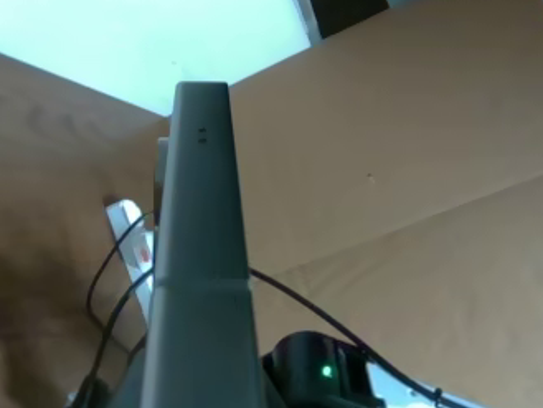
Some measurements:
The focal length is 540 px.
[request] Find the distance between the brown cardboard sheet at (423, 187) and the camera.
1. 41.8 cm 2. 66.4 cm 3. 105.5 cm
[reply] 3.
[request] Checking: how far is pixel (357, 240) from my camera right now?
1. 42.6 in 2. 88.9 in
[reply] 1.
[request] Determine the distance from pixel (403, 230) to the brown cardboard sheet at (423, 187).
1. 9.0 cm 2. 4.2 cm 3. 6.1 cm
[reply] 1.
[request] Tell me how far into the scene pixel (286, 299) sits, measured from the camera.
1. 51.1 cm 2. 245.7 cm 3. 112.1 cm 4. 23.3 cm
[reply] 3.
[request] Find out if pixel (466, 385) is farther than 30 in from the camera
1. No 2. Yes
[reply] 2.
